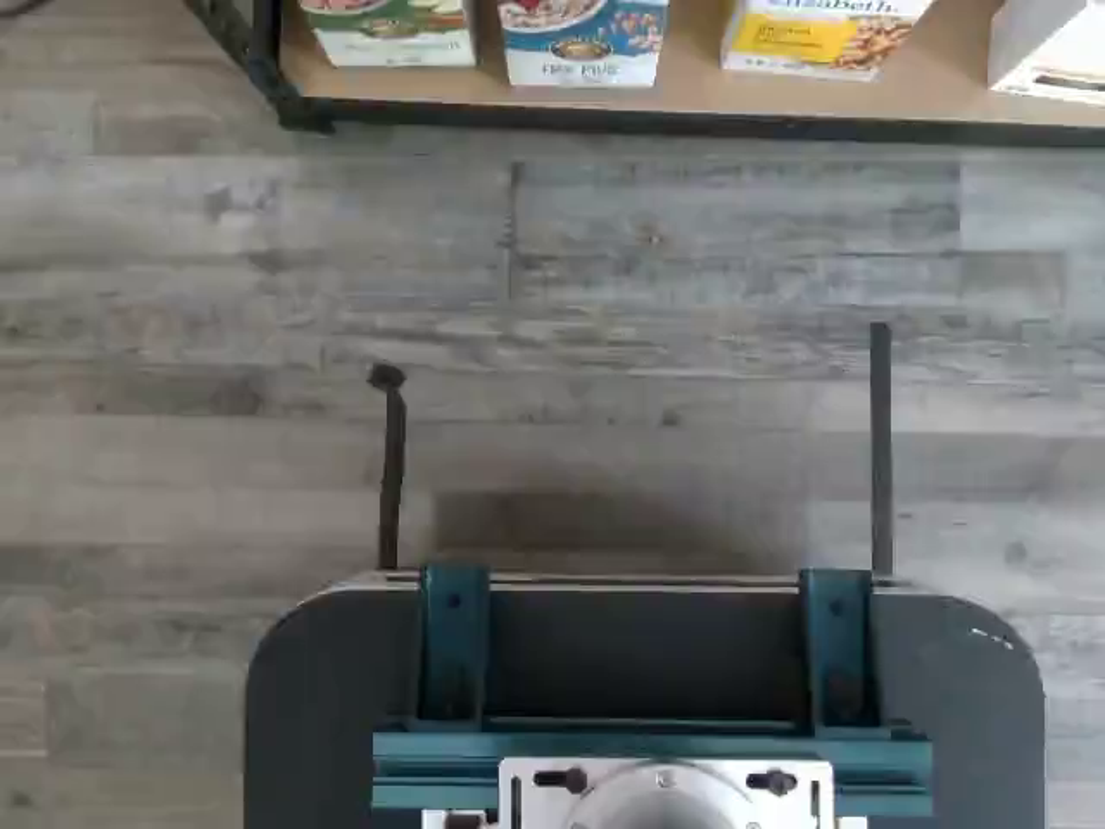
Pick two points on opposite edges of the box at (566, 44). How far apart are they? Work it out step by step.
Physical size ~ 12.5 cm
Edge pixels: (503, 44), (662, 44)
Apparent size = 662 - 503 = 159 px
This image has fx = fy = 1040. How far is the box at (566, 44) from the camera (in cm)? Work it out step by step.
Distance from the camera = focal length * physical size / apparent size = 1040 * 12.5 / 159 = 81.8 cm
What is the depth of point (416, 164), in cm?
99.9
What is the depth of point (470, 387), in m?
0.994
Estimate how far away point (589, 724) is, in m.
0.618
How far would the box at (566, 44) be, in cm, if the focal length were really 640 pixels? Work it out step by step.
Distance from the camera = focal length * physical size / apparent size = 640 * 12.5 / 159 = 50.3 cm
